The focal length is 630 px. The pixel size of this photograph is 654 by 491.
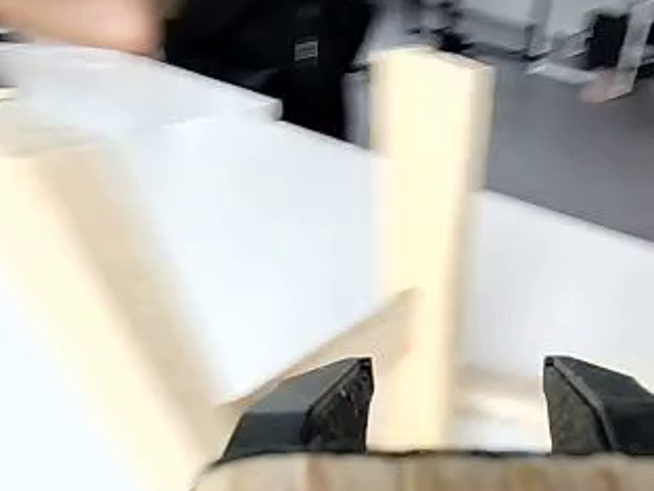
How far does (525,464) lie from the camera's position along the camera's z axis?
5.3 cm

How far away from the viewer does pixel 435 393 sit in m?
0.274

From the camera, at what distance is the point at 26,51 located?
974 millimetres

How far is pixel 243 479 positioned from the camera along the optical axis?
0.058 meters

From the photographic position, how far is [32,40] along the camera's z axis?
0.992 metres

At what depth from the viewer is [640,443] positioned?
6.3 centimetres

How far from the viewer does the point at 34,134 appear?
0.126 metres

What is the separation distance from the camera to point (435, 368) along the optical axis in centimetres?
26.8

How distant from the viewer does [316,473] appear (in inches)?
2.21
